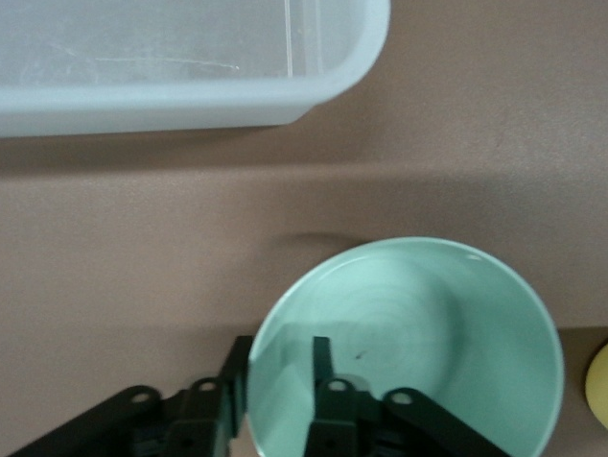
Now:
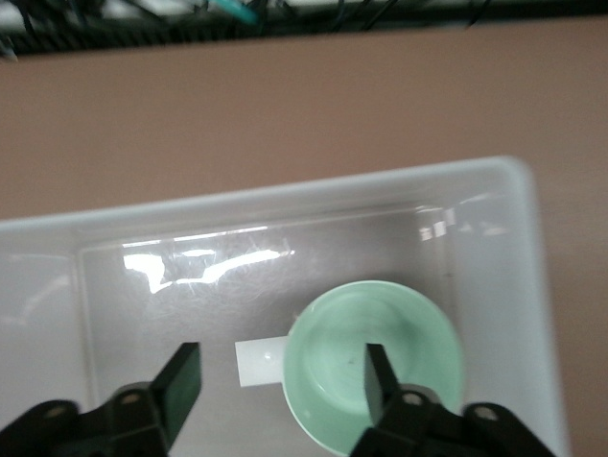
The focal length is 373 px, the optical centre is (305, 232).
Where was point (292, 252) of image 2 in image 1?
out of view
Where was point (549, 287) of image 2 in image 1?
out of view
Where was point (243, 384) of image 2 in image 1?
out of view
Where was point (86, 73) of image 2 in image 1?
out of view
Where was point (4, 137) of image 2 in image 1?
out of view
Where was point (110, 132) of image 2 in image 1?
out of view
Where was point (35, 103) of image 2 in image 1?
out of view
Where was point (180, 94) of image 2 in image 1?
out of view
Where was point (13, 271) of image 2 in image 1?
out of view
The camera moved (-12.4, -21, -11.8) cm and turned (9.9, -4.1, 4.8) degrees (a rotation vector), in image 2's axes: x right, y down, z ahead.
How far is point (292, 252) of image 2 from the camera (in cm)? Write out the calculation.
In image 1: out of view, so can't triangulate
Depth by eye ≈ 29.4 cm
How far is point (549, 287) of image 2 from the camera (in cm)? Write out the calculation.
In image 1: out of view, so can't triangulate
Depth by eye ≈ 29.0 cm
